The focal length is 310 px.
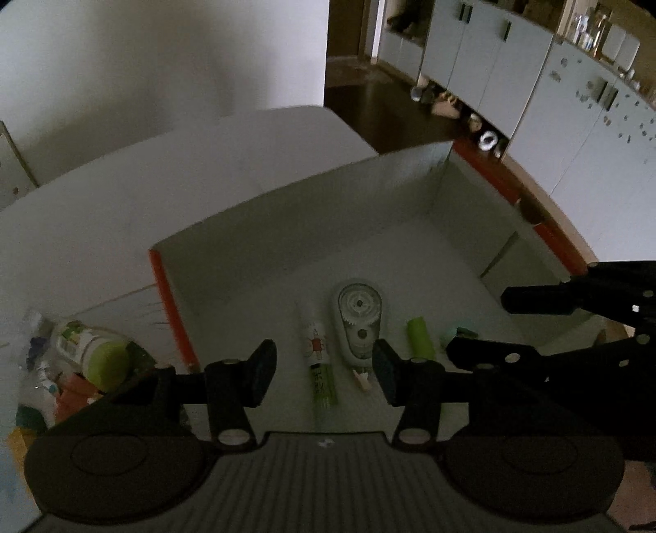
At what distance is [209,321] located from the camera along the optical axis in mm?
262

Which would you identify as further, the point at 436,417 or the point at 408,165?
the point at 408,165

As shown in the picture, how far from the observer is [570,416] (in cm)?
5.2

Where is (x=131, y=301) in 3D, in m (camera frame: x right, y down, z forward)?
(-0.203, 0.028, 0.277)

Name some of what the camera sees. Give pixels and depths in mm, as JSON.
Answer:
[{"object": "green-capped bottle", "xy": [92, 349], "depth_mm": 203}, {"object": "desk", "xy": [90, 229], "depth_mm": 322}, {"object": "white box", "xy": [311, 213], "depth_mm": 246}]

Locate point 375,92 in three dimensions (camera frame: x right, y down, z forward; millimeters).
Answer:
(408, -1450, 2116)

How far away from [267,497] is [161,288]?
155 mm

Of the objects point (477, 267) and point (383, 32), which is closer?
point (477, 267)

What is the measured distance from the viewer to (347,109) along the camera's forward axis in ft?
6.343

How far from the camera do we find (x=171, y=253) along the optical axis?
192 mm

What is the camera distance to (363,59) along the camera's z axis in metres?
2.476

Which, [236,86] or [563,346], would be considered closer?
[563,346]

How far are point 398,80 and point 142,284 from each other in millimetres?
2774

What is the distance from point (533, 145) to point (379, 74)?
1.589 meters

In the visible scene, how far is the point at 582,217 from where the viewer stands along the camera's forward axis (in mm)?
1261

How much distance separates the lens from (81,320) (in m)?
0.258

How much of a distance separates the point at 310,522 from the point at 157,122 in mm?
1274

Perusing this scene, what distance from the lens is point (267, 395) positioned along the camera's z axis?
235mm
